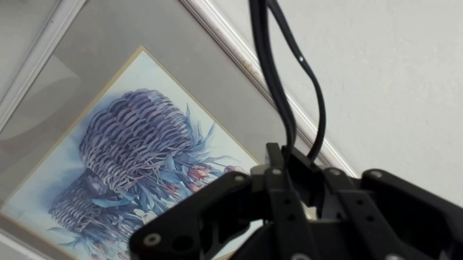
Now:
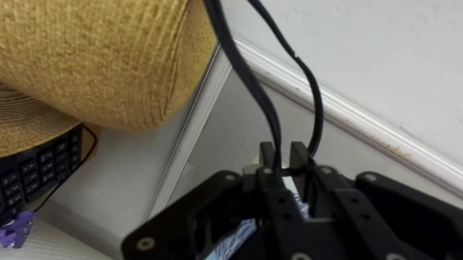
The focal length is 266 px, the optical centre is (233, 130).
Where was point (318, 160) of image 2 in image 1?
[191, 65]
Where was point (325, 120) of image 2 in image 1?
[203, 25]
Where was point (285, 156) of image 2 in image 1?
[163, 55]
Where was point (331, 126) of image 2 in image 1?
[207, 33]
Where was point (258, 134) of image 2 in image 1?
[142, 26]
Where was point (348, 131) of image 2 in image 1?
[219, 42]
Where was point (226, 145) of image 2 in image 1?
[108, 30]
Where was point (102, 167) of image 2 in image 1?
out of view
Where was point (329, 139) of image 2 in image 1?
[203, 46]
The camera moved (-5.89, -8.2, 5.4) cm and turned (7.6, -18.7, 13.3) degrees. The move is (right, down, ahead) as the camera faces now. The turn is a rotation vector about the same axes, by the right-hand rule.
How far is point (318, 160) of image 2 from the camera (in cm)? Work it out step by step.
In image 1: (191, 65)
Lens distortion: small
With the camera's turn undone = (191, 65) rotated by (-7.6, 18.7, -13.3) degrees = (268, 103)
Parallax in y = 103 - 160 = -57 px
Pixels from centre = 103 - 130 = -27 px
Depth = (focal length * move down - pixels from centre * move ahead) / parallax = (266 * (-8.2) - (-27) * 5.4) / (-57) = (-2181.2 - (-145.8)) / (-57) = -2035.4 / (-57) = 35.7 cm
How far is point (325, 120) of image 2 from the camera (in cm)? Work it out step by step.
In image 1: (203, 25)
Lens distortion: small
With the camera's turn undone = (203, 25) rotated by (-7.6, 18.7, -13.3) degrees = (271, 63)
Parallax in y = 63 - 120 = -57 px
Pixels from centre = 63 - 130 = -67 px
Depth = (focal length * move down - pixels from centre * move ahead) / parallax = (266 * (-8.2) - (-67) * 5.4) / (-57) = (-2181.2 - (-361.8)) / (-57) = -1819.4 / (-57) = 31.9 cm
